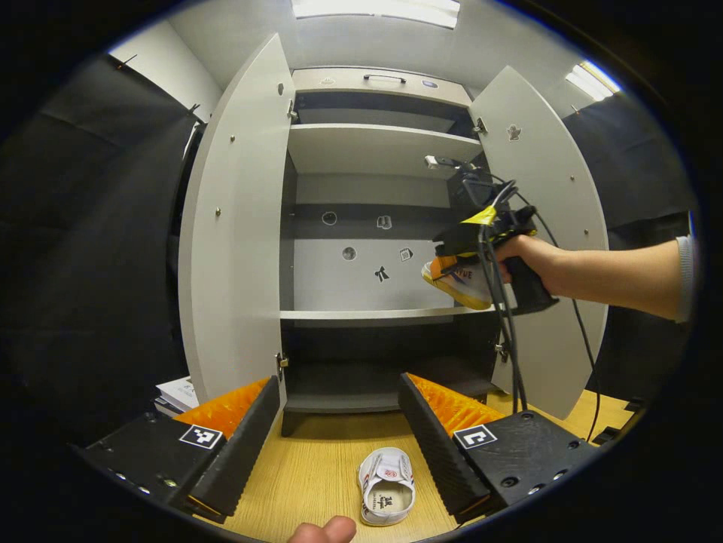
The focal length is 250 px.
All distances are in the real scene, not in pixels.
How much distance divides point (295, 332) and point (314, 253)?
10.18 inches

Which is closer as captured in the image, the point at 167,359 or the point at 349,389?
the point at 349,389

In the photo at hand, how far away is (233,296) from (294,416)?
1.204ft

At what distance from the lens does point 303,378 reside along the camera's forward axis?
19.85 inches

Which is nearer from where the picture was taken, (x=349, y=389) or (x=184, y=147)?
(x=349, y=389)

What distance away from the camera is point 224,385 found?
0.184 m

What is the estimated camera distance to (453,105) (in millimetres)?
496

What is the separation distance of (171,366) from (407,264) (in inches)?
38.43

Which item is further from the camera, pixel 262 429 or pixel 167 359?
pixel 167 359

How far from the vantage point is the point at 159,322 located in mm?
639

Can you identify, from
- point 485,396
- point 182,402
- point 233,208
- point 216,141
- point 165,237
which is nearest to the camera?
point 216,141

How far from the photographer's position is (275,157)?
37.4 cm

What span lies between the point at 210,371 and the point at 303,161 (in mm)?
611

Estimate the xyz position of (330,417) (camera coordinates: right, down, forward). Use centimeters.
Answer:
(-7.3, 41.8, 50.2)

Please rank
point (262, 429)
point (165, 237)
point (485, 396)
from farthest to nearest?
point (165, 237) → point (485, 396) → point (262, 429)

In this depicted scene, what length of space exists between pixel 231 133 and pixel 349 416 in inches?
26.65

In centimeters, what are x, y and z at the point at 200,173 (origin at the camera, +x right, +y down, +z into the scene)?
(-13.8, -9.9, 15.9)

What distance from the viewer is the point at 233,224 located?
235 mm

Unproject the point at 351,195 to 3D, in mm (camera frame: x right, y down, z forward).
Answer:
(-27, -251, 671)

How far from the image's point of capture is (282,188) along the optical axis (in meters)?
0.442

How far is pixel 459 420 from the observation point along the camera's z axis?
85 mm

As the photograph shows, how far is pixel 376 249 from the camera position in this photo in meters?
0.682

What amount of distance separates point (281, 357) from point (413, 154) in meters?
0.627
